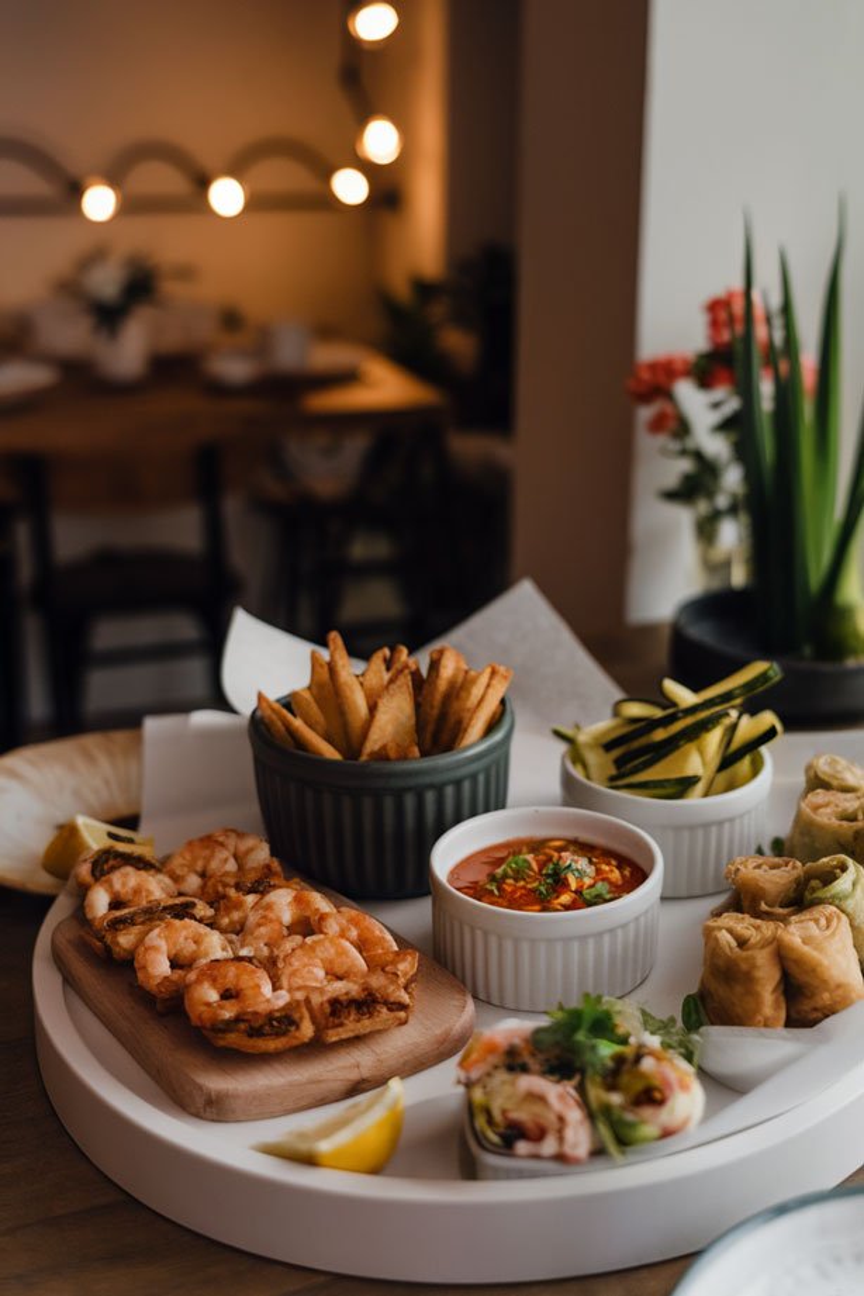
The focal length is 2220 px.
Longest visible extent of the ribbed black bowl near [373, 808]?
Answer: Maybe 9.7 cm.
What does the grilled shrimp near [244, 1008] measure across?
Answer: The grilled shrimp near [244, 1008]: about 3.0 cm.
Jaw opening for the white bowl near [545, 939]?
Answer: Something like 8.3 cm.
